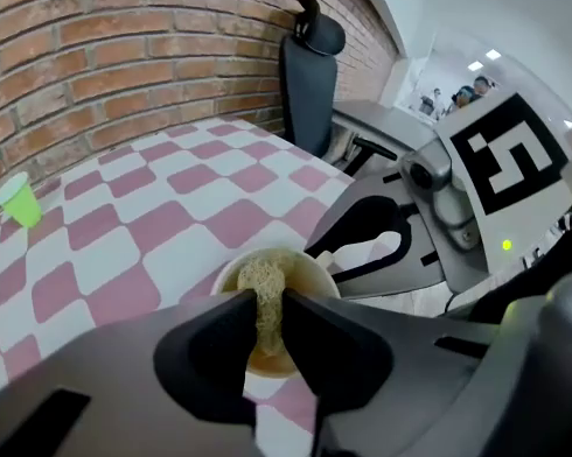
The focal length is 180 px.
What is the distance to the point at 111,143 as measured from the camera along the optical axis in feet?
0.912

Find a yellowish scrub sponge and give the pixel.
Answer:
(266, 292)

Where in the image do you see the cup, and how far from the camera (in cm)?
(313,272), 13.7 cm

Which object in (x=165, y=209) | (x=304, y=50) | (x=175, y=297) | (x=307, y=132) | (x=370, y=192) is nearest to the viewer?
(x=370, y=192)

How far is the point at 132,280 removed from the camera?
0.171 m

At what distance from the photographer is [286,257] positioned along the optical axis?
132 mm

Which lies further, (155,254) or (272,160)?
(272,160)

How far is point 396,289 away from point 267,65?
0.729 meters

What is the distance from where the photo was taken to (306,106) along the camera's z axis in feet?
1.692

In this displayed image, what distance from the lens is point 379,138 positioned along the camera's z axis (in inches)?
31.83

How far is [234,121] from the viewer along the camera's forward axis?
0.479 meters

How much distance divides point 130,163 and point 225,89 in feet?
1.210

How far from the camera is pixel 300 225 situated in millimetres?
284

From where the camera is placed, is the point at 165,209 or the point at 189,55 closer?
the point at 165,209

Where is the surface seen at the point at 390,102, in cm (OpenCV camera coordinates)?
(149.9, -170.0, 190.9)

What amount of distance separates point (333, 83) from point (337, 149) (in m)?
1.178

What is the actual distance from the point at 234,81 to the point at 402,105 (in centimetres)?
337.3

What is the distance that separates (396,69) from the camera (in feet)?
5.352

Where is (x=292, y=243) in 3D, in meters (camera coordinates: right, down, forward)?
(0.010, 0.022, 0.261)
